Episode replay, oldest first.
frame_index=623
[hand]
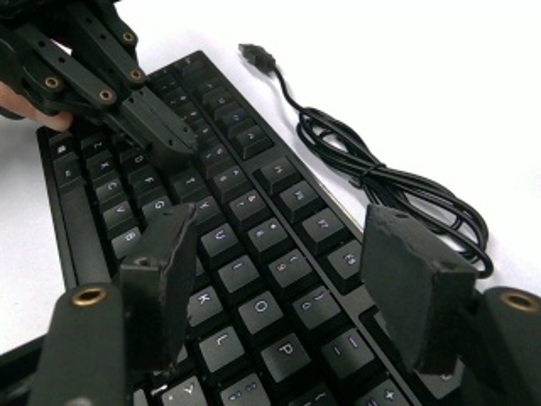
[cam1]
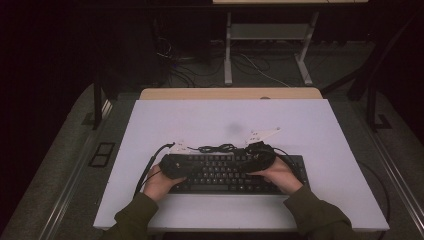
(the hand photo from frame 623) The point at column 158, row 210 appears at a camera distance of 18 centimeters.
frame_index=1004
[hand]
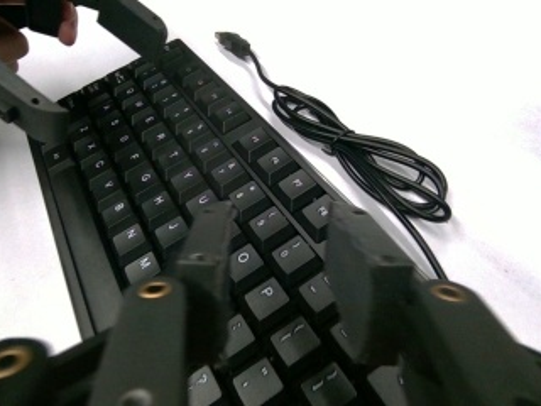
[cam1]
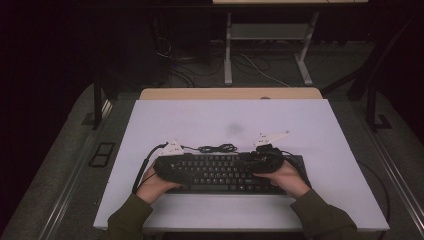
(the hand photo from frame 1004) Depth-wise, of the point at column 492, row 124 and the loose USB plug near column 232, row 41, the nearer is the point at column 492, row 124.
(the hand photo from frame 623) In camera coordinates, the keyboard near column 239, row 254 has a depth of 16 centimeters.
